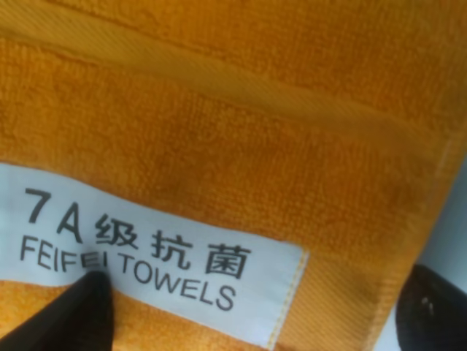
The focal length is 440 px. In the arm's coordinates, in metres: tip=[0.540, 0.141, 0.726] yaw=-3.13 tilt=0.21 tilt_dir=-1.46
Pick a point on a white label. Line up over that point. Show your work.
White label: pixel (147, 264)
Spot straight below the gripper: (249, 286)
Offset right in the image ≈ -0.024 m
Offset up in the image ≈ 0.014 m
Image right, in the arm's axes = (cos(yaw), sin(yaw)) = (cos(-3.13), sin(-3.13)) = (-1.000, -0.012)
Image up, in the arm's axes = (-sin(yaw), cos(yaw)) = (0.012, -1.000)
Move = offset right · image right + offset up · image up = -0.024 · (-1.000, -0.012) + 0.014 · (0.012, -1.000) = (0.024, -0.014) m
New position = tip + move = (0.540, 0.141) + (0.024, -0.014) = (0.564, 0.127) m
Length of the move = √(0.024² + (-0.014)²) = 0.028 m
Lined up before moving (within 0.02 m)? 0.028 ≥ 0.02, so no
